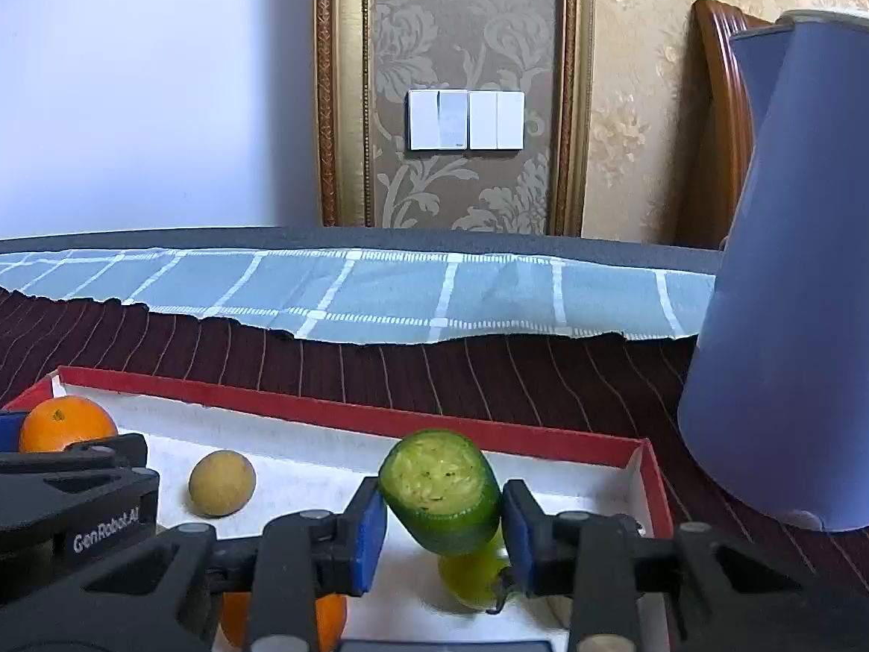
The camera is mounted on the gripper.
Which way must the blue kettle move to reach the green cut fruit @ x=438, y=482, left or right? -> left
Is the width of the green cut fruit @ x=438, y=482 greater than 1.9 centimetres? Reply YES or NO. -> YES
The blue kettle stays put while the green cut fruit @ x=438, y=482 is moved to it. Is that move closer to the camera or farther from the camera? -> farther
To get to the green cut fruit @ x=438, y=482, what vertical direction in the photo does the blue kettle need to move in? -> down
